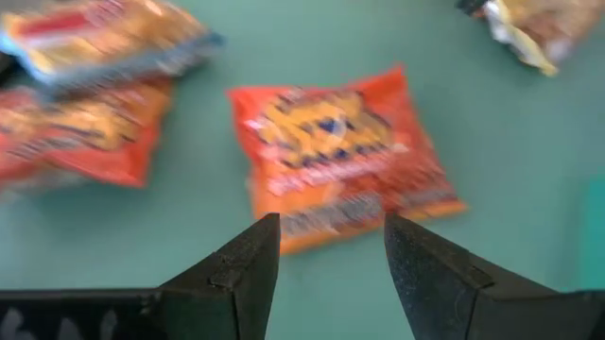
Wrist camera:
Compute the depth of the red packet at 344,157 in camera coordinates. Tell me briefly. The red packet at 344,157 lies at roughly 19.9 cm from the camera.
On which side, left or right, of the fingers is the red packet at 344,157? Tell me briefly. From the hand's current position, the red packet at 344,157 is to the right.
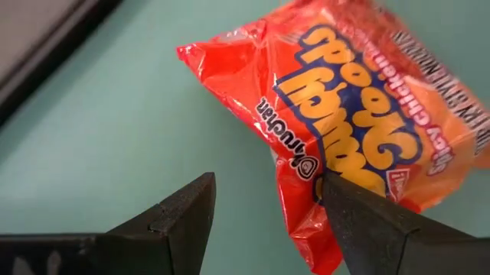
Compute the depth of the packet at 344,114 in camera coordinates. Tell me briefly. The packet at 344,114 lies at roughly 10.5 cm from the camera.
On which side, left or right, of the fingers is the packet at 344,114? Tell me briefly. From the hand's current position, the packet at 344,114 is to the right.
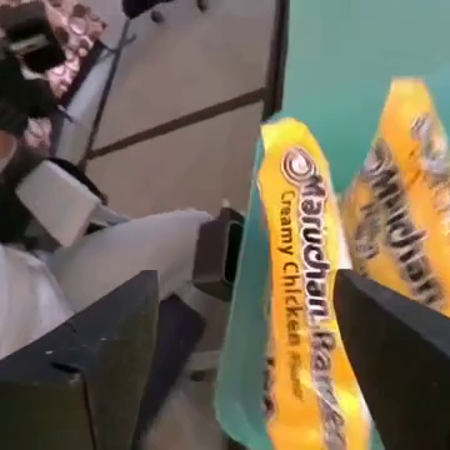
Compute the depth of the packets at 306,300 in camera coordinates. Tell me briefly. The packets at 306,300 lies at roughly 13.4 cm from the camera.
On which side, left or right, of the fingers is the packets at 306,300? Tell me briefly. From the hand's current position, the packets at 306,300 is to the right.
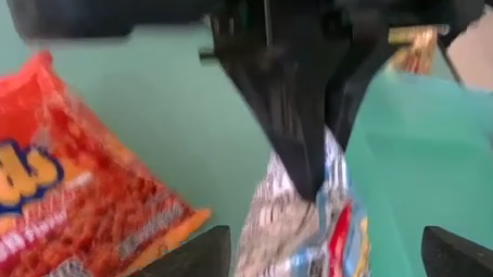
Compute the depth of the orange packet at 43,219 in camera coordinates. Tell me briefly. The orange packet at 43,219 lies at roughly 14.1 cm from the camera.
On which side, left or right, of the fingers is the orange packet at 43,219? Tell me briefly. From the hand's current position, the orange packet at 43,219 is to the left.
